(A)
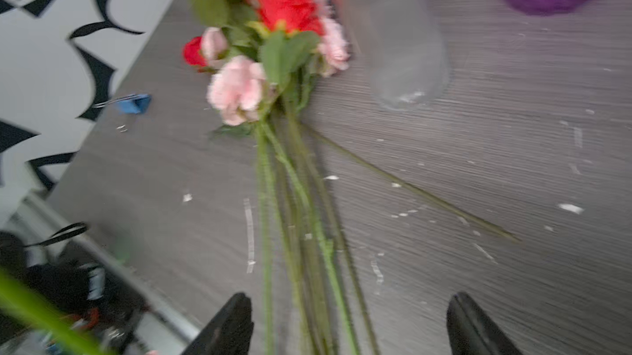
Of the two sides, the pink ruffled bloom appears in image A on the left.
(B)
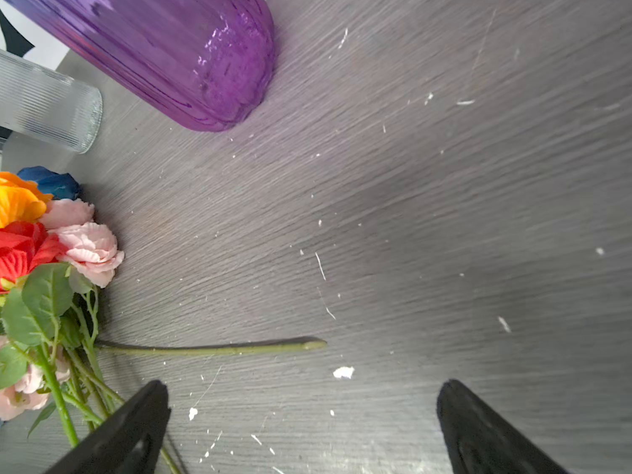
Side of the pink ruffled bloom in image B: left.
